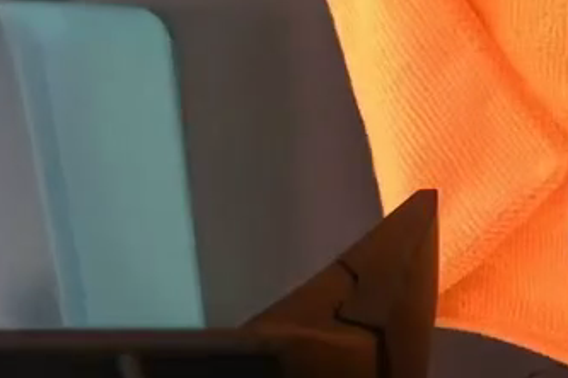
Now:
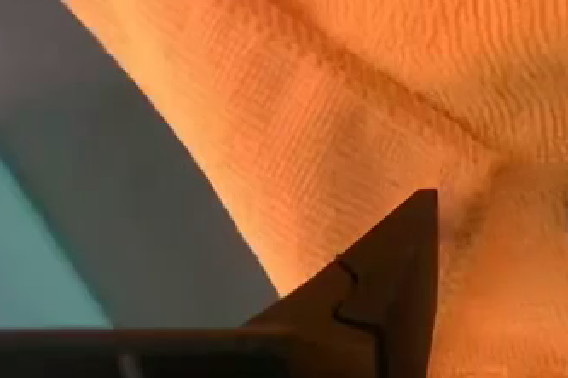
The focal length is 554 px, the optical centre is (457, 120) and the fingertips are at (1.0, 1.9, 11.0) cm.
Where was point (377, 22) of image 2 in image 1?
[530, 37]
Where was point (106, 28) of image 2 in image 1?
out of view
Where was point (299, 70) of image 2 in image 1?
[464, 49]
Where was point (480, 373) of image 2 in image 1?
[492, 321]
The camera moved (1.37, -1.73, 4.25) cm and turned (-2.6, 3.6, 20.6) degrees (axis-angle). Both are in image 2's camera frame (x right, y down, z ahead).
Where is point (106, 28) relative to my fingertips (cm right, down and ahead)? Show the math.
Match in image 1: out of view, so can't triangulate
Depth by eye: about 12.9 cm
Right of the camera = (x - centre x) * depth / focal length = (106 - 457) * 12.9 / 554 = -8.2 cm
Down from the camera = (y - centre y) * depth / focal length = (28 - 120) * 12.9 / 554 = -2.1 cm
Offset = (right, down, depth) - fingertips = (-8.2, -2.1, 12.9) - (1.0, 1.9, 11.0) = (-9.2, -4.0, 1.9) cm
Would the fingertips close on that exact spot? no
